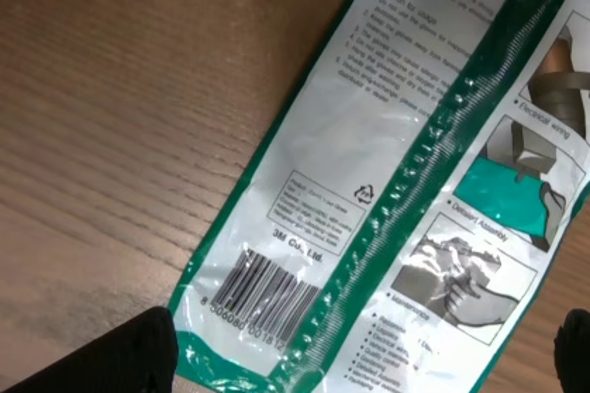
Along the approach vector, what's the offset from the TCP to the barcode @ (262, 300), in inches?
Still 3.0 inches.
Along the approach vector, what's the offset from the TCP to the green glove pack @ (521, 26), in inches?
Still 4.5 inches.
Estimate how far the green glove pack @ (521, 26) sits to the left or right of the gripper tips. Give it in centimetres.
I'd say 6.2 centimetres to the right.
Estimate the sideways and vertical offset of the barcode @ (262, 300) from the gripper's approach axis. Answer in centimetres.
Move the gripper 4.2 centimetres to the left and 6.0 centimetres down.
